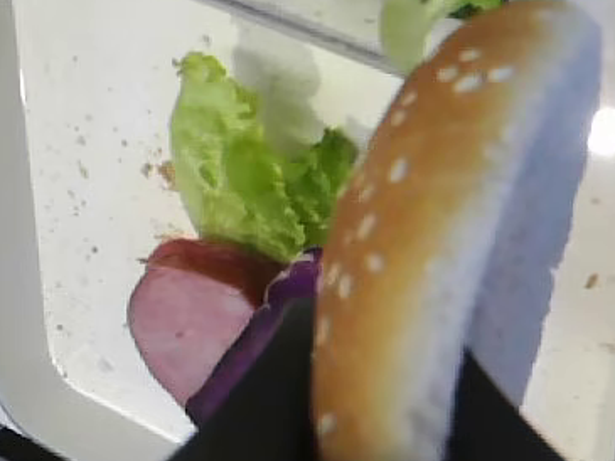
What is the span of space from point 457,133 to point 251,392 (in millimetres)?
37

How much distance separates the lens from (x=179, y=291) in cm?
24.5

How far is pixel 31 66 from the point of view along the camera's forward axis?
0.313 metres

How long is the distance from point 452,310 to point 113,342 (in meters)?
0.294

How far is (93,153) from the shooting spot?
0.313 metres

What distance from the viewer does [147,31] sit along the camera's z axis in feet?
0.898

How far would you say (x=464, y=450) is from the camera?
0.265 ft

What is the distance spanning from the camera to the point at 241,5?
248mm

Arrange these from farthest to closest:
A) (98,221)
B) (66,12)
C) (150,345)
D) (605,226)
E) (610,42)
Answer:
(98,221), (66,12), (150,345), (605,226), (610,42)

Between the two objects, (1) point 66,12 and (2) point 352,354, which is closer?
(2) point 352,354

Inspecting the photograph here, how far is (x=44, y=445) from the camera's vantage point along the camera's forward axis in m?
0.362

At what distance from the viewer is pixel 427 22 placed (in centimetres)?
17.7

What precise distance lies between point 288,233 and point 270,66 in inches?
2.12

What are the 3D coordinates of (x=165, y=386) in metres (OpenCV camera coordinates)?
(-0.044, 0.049, 0.273)

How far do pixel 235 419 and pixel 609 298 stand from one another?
159mm

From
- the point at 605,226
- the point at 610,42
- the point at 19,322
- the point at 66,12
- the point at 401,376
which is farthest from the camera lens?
the point at 19,322

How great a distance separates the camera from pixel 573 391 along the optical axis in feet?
0.782

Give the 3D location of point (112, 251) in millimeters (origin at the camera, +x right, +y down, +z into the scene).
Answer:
(-75, 8, 329)

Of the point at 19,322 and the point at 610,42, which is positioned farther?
the point at 19,322

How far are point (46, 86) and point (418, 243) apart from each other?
0.267 meters

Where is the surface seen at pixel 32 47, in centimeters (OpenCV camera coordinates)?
(-10.1, -6.8, 30.9)

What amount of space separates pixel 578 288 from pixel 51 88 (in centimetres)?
20.3

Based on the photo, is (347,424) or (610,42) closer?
(347,424)
